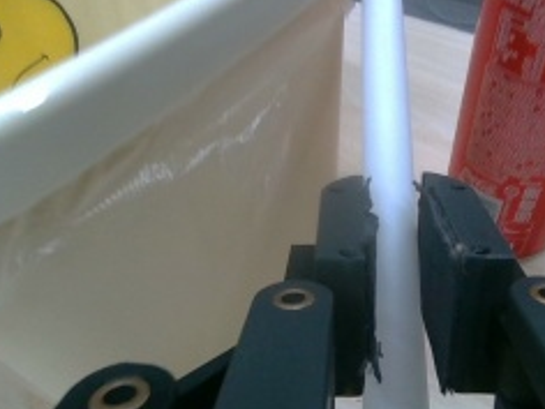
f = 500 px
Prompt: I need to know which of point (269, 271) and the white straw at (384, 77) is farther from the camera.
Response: Point (269, 271).

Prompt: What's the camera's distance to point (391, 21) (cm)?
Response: 12.9 cm.

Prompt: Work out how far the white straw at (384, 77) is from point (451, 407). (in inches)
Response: 5.4 in.

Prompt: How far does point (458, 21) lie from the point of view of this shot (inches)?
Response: 59.4 in.

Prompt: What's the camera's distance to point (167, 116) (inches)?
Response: 4.4 in.

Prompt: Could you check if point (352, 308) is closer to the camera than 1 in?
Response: No.

